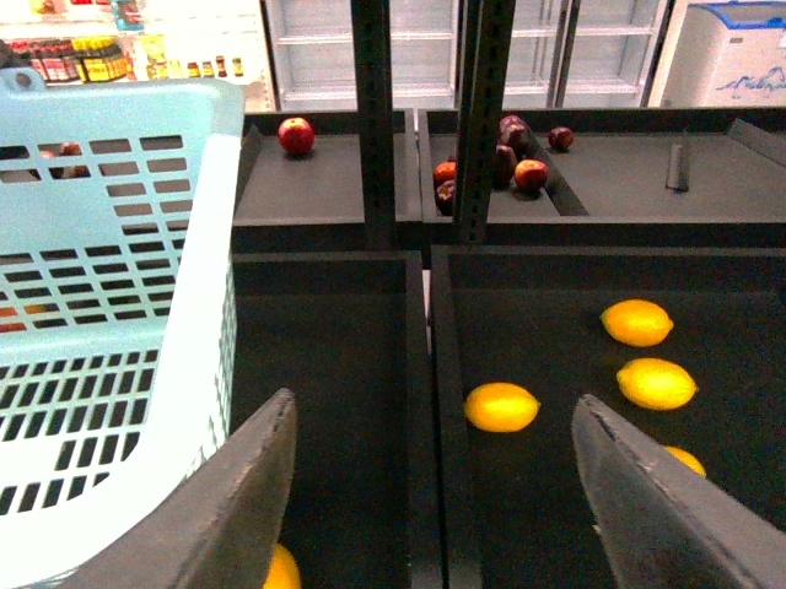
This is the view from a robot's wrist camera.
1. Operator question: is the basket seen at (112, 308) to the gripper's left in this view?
yep
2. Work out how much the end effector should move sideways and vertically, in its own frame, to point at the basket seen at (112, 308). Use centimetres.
23.1 centimetres to the left / 12.9 centimetres down
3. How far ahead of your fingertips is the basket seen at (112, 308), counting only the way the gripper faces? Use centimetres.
25.4 centimetres
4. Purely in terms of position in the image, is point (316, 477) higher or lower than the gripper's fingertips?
lower
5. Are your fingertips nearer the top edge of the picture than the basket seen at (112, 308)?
nope
